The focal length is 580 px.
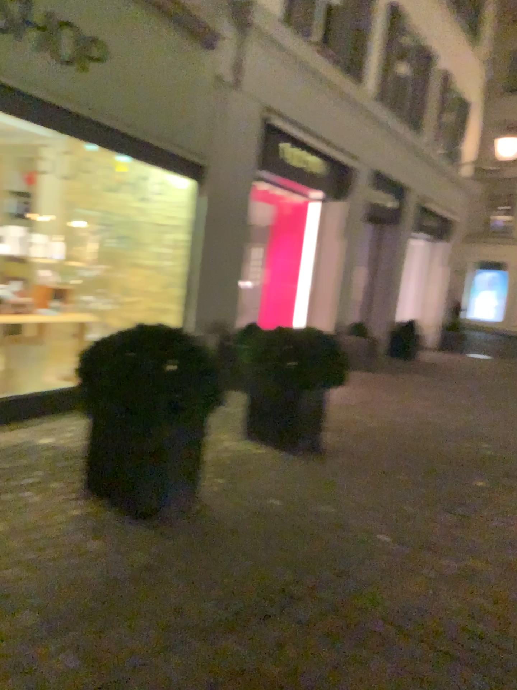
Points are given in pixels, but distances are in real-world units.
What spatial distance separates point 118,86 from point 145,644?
13.3ft

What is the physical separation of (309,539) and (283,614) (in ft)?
2.33

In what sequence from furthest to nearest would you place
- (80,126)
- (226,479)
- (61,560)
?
(80,126) → (226,479) → (61,560)

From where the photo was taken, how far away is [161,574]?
255 cm

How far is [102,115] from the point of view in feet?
14.7

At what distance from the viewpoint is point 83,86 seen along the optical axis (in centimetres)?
425

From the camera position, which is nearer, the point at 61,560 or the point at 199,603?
the point at 199,603

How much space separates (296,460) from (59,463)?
1651mm

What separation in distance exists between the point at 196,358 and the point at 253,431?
5.68 ft

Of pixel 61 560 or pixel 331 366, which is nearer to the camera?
pixel 61 560

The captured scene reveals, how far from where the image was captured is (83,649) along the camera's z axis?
6.66 ft

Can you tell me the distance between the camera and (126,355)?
3.08 m

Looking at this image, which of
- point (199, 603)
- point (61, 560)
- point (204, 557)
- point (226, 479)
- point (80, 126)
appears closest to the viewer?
point (199, 603)

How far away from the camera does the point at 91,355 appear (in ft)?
10.6

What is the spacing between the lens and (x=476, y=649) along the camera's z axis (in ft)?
7.42

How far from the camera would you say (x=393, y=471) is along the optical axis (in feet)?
14.0

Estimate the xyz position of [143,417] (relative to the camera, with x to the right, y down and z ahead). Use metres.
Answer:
(-0.61, 0.43, 3.07)

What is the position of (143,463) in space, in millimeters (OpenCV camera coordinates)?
(-625, 686, 3145)

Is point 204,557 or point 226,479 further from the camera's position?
point 226,479

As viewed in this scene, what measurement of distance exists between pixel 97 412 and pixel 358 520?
1.63m

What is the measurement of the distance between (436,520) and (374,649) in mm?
1462

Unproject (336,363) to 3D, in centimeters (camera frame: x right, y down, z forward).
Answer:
(61, 20, 444)

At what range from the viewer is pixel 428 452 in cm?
479
